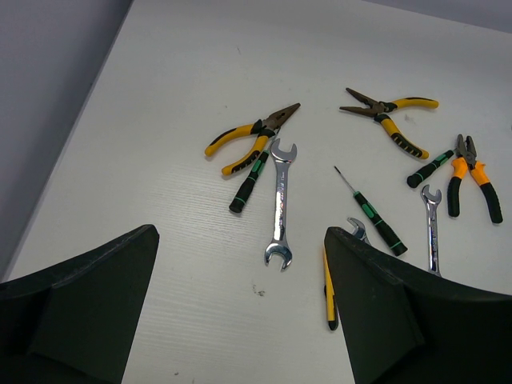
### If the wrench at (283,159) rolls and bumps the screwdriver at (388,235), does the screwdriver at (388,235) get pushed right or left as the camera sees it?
Right.

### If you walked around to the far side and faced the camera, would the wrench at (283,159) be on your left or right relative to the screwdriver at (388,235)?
Right.

